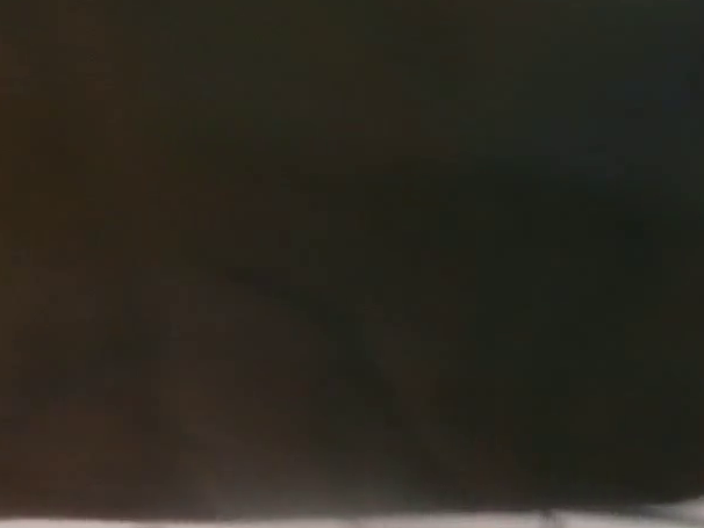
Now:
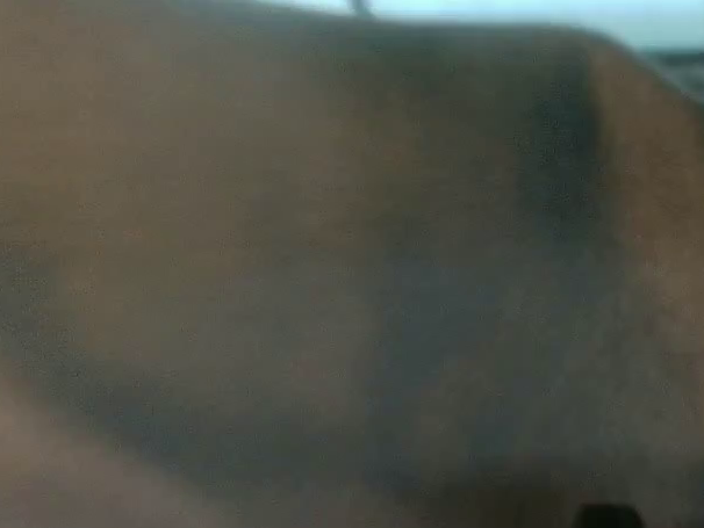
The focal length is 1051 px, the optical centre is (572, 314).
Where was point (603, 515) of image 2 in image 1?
on the gripper
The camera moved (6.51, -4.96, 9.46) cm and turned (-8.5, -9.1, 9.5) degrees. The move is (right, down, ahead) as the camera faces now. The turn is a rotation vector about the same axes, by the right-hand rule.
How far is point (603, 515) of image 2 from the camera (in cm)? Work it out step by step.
In image 1: it moves with the camera, so can't triangulate
Depth ≈ 10.8 cm
